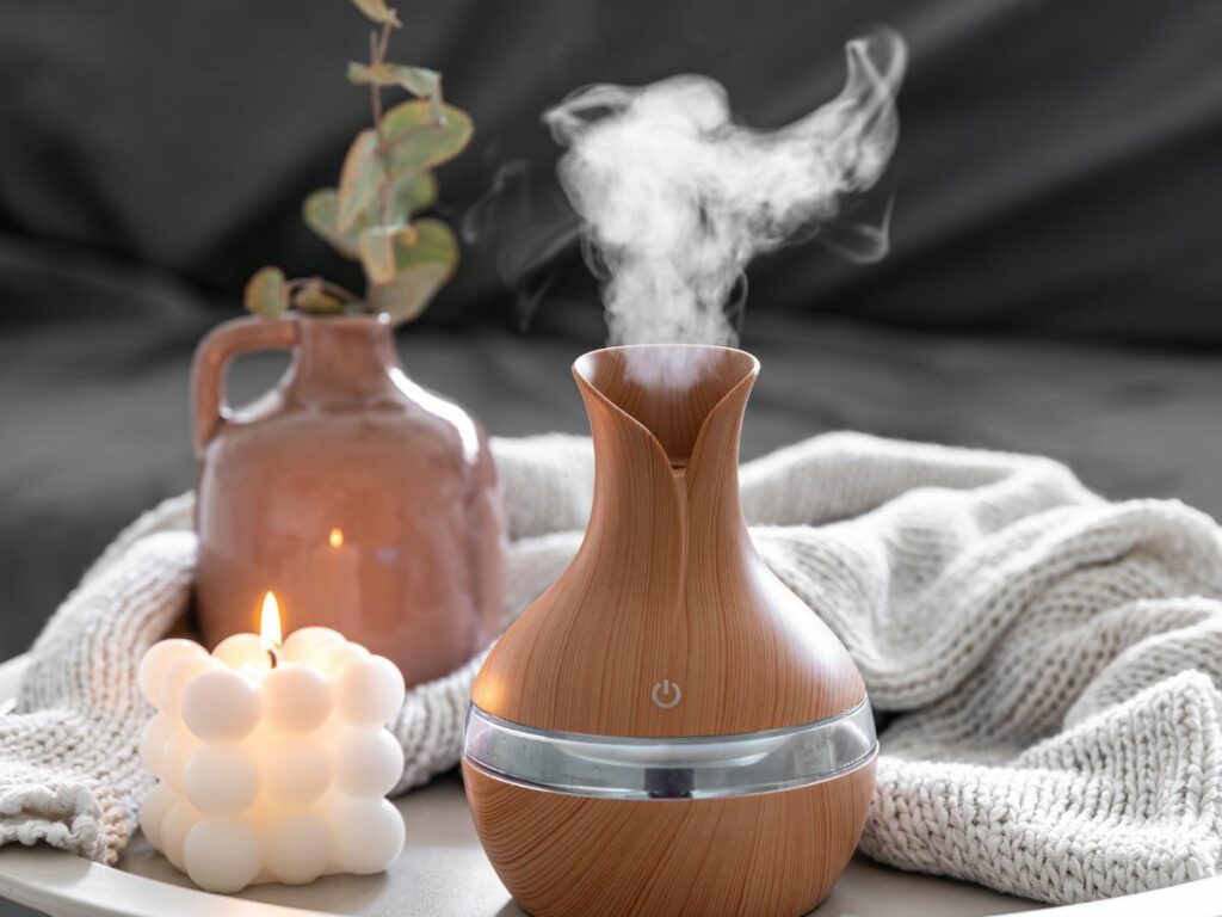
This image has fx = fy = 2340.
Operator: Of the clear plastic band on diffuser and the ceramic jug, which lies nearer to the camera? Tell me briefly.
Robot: The clear plastic band on diffuser is in front.
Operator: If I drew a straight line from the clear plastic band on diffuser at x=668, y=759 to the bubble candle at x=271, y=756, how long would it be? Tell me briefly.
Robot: Around 114 millimeters, point to point.
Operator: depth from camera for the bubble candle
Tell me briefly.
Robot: The camera is 593 millimeters from the bubble candle.
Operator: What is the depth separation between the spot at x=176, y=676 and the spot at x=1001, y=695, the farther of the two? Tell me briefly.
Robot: 99 millimeters, approximately.
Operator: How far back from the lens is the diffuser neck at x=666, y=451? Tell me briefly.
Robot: Approximately 579 millimeters.
